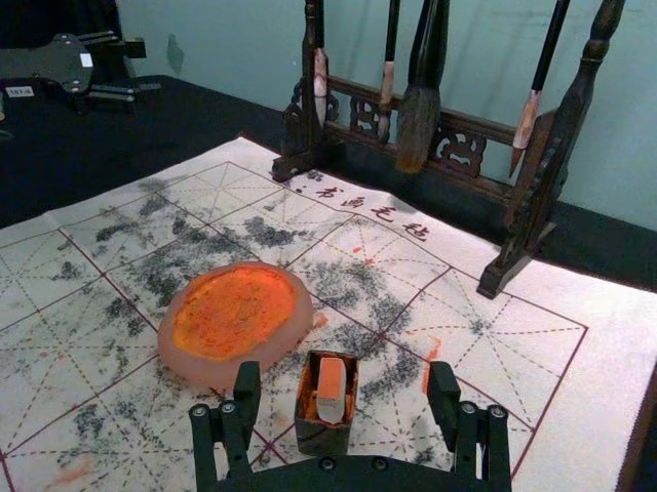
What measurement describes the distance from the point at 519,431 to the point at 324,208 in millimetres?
252

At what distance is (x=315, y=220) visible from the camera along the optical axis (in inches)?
15.11

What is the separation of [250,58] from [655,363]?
24.71 inches

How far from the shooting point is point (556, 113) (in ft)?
0.83

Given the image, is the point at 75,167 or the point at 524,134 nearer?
the point at 524,134

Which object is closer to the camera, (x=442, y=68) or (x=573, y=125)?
(x=573, y=125)

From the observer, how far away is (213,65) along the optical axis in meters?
0.71

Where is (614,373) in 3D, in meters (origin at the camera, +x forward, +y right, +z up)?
(0.244, 0.176, -0.078)

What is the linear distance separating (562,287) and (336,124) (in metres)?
0.26

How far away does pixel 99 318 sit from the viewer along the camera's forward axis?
28.7 centimetres

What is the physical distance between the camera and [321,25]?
0.36 metres

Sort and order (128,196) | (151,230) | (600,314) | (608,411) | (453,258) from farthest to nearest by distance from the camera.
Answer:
(128,196)
(151,230)
(453,258)
(600,314)
(608,411)

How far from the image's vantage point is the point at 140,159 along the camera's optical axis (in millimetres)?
497

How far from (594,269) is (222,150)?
1.382ft

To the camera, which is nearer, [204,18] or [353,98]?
[353,98]

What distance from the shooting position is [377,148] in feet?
1.26

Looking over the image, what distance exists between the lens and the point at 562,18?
0.741 feet

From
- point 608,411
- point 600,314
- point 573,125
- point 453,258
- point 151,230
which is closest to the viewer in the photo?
point 608,411

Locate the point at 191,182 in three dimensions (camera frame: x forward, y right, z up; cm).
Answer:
(44.9, -15.0, 7.0)

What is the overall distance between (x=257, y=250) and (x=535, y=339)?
222mm

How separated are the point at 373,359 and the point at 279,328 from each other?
0.205 feet

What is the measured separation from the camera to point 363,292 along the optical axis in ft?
0.99

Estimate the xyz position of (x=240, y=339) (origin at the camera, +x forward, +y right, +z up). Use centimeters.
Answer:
(25.0, -5.3, -5.8)
